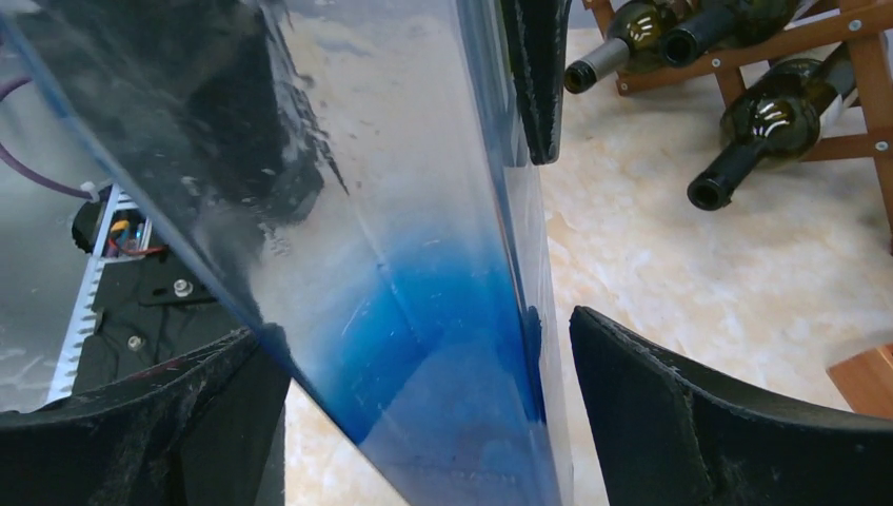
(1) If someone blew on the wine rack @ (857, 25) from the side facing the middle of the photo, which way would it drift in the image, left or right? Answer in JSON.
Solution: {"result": "right"}
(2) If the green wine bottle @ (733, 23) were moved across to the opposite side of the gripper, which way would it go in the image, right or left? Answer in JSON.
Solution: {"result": "left"}
